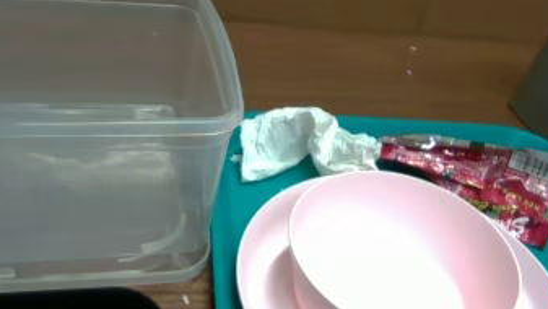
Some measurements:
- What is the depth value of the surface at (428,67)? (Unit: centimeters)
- 58 centimeters.
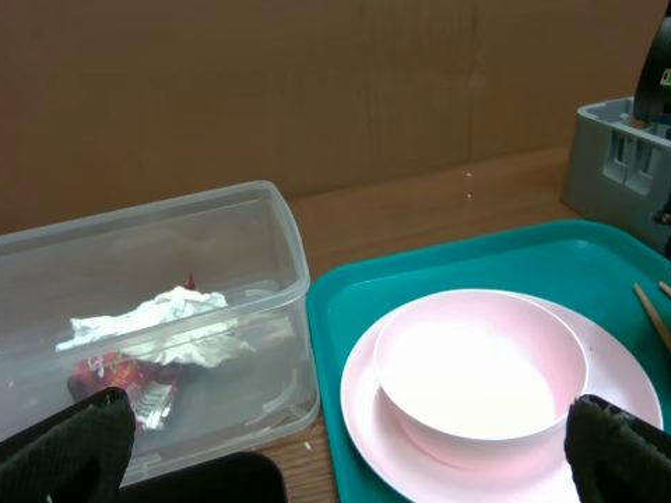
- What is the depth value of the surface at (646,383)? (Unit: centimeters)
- 26 centimeters.
